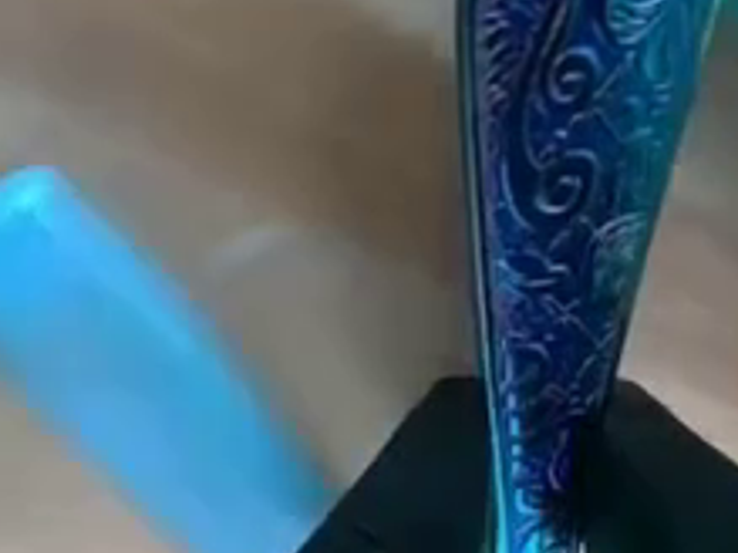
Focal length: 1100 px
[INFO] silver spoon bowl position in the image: not visible
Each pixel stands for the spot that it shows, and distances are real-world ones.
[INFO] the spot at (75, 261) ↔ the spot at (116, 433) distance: 0.8 inches
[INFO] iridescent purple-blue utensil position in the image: (581, 92)
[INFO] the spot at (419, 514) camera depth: 3.0 inches
